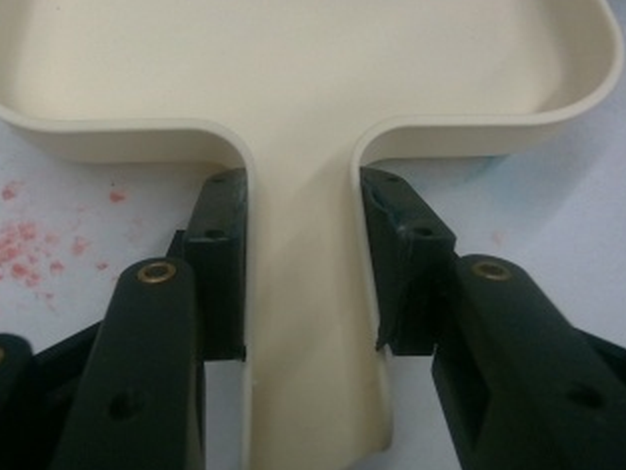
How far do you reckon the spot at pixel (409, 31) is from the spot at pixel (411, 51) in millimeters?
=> My estimate is 8 millimeters.
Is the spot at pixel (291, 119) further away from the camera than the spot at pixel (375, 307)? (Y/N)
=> Y
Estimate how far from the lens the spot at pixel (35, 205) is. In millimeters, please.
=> I'd say 123 millimeters.
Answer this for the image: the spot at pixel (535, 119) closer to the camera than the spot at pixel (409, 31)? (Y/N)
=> Y
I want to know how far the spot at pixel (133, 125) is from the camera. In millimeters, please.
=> Around 92 millimeters.
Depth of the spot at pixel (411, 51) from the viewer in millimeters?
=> The depth is 131 millimeters.
